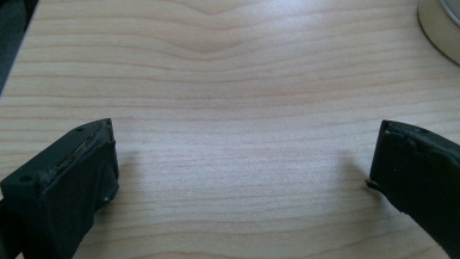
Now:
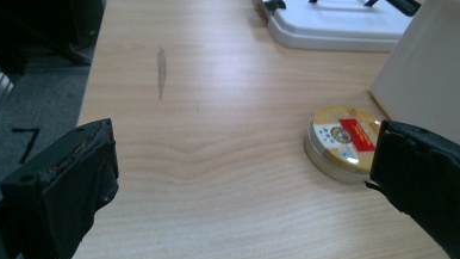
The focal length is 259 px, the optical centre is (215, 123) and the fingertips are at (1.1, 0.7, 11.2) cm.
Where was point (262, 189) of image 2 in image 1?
[331, 77]
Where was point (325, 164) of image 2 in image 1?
out of view
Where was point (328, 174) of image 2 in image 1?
[459, 64]
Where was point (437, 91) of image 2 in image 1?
out of view
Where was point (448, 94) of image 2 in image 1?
out of view
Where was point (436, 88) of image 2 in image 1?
out of view
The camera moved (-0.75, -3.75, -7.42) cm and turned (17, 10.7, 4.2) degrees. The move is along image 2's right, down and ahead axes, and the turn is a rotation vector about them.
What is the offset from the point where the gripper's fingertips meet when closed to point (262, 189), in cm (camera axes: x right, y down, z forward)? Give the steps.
Same point in image 1: (331, 77)
Lens distortion: small
Corrected for the turn = (331, 77) rotated by (-17, -10.7, -4.2) degrees = (275, 149)
Parallax in y = 149 - 189 = -40 px
Pixels from centre = 149 - 123 = 26 px
Depth = (focal length · move down - pixels from centre · move ahead) / parallax = (259 · (-3.75) - 26 · (-7.42)) / (-40) = (-971.25 - (-192.92)) / (-40) = -778.33 / (-40) = 19.5 cm
Right of the camera = (x - centre x) · depth / focal length = (262 - 215) · 19.5 / 259 = 3.5 cm
Down from the camera = (y - centre y) · depth / focal length = (189 - 123) · 19.5 / 259 = 5.0 cm
From the fingertips = (right, down, depth) - fingertips = (3.5, 5.0, 19.5) - (1.1, 0.7, 11.2) = (2.4, 4.3, 8.3) cm
Would the fingertips close on that exact spot? no
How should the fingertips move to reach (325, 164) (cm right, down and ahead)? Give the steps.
Same point in image 1: out of view, so can't triangulate
Estimated depth ≈ 20.5 cm
Right of the camera = (x - centre x) · depth / focal length = (325 - 215) · 20.5 / 259 = 8.7 cm
Down from the camera = (y - centre y) · depth / focal length = (164 - 123) · 20.5 / 259 = 3.2 cm
From the fingertips = (right, down, depth) - fingertips = (8.7, 3.2, 20.5) - (1.1, 0.7, 11.2) = (7.6, 2.5, 9.3) cm
Would the fingertips close on that exact spot? no
